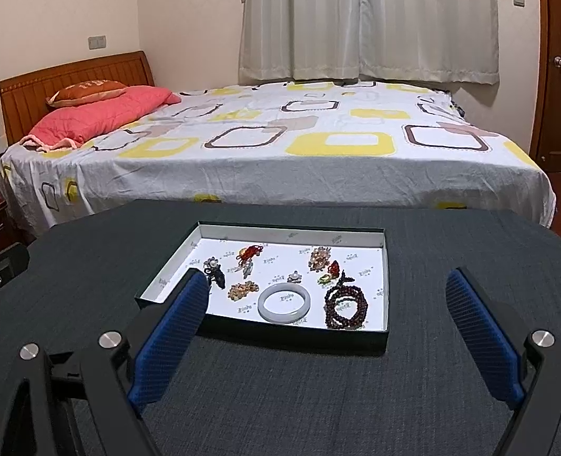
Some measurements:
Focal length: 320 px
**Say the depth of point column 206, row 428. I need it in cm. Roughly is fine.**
roughly 28 cm

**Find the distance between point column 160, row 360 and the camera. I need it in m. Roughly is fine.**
roughly 0.08 m

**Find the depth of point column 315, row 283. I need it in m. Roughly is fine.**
roughly 0.45 m

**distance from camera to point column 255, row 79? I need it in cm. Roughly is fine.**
roughly 198 cm

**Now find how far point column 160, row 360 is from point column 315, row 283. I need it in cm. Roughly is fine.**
roughly 38 cm

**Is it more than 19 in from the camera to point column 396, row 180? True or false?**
true

